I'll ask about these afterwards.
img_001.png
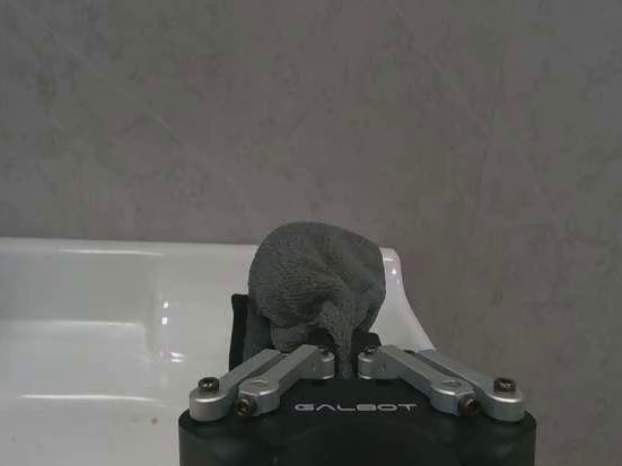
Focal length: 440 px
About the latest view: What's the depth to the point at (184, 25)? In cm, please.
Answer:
34.8 centimetres
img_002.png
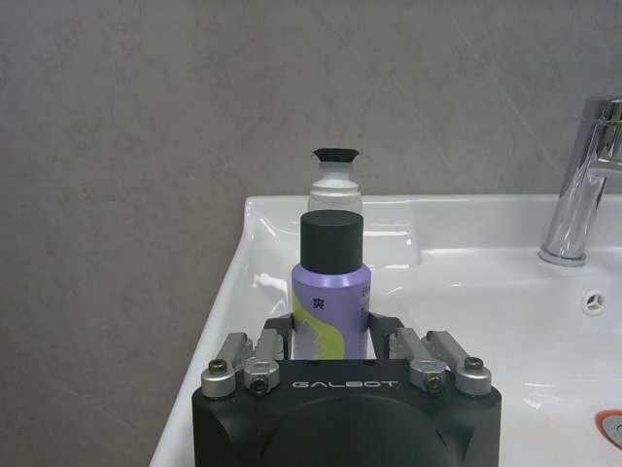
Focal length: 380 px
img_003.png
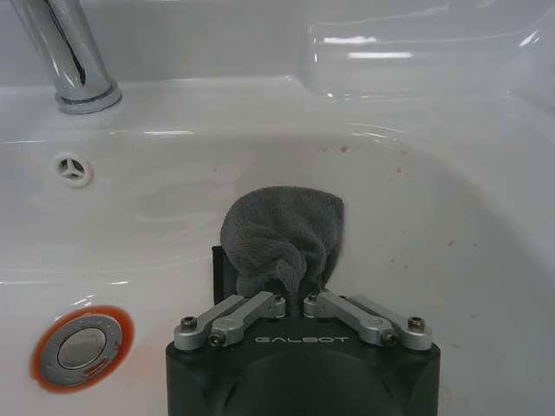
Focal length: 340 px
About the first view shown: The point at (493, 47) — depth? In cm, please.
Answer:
37.8 centimetres
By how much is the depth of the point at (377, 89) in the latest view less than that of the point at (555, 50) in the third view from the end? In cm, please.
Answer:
9.5 centimetres
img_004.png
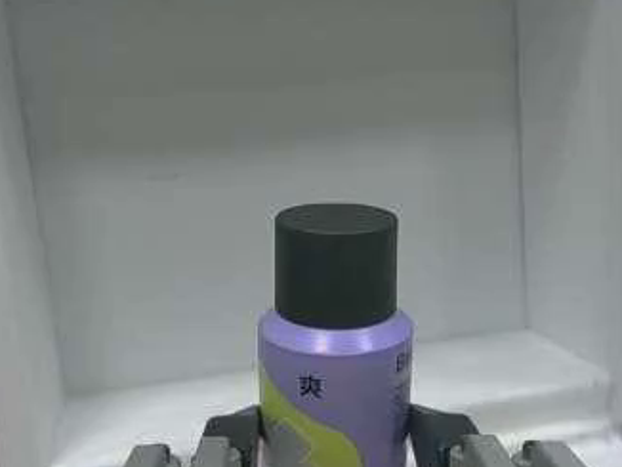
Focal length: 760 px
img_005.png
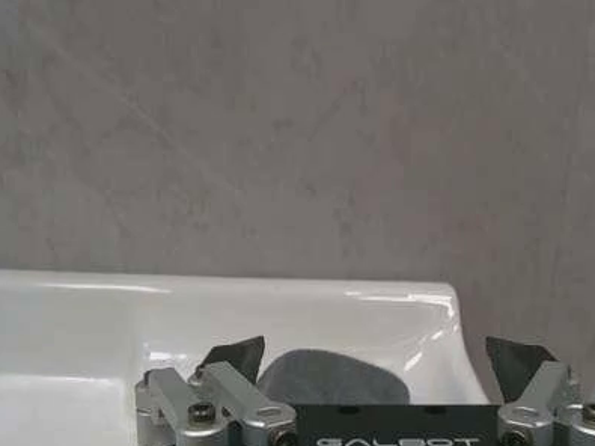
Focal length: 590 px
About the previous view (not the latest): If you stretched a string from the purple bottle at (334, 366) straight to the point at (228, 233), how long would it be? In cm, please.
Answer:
21.8 centimetres
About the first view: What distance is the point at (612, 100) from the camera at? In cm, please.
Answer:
40.4 centimetres
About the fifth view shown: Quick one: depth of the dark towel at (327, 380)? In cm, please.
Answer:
31.9 centimetres
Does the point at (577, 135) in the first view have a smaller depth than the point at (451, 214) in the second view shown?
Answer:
yes
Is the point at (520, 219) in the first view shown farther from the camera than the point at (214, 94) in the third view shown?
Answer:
yes
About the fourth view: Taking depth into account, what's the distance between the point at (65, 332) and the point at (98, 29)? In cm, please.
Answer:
15.6 centimetres
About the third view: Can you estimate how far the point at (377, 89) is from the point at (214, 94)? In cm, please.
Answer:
14.0 centimetres
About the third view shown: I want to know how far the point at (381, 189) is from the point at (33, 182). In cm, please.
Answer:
26.7 centimetres
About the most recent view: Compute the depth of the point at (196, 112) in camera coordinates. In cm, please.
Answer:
40.0 centimetres
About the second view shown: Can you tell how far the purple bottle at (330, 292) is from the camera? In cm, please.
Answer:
20.0 centimetres
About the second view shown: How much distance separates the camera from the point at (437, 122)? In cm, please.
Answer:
47.8 centimetres
